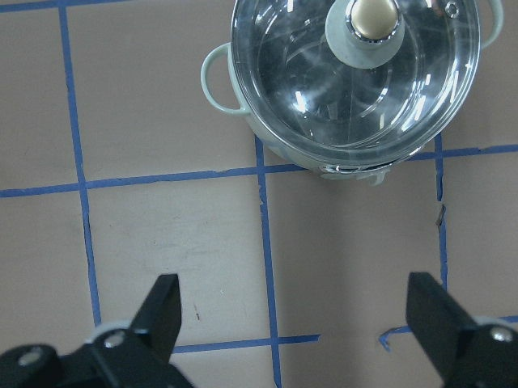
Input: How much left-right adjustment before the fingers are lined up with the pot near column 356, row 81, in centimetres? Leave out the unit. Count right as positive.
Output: 9.0
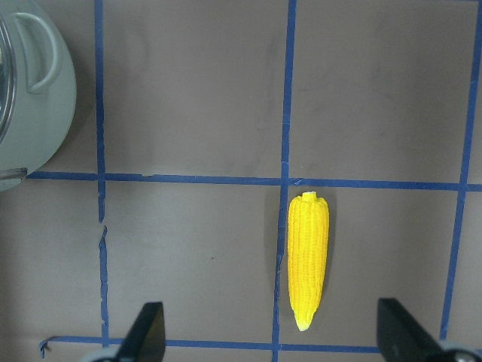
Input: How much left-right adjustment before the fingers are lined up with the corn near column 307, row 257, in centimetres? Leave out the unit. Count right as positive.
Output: 6.5
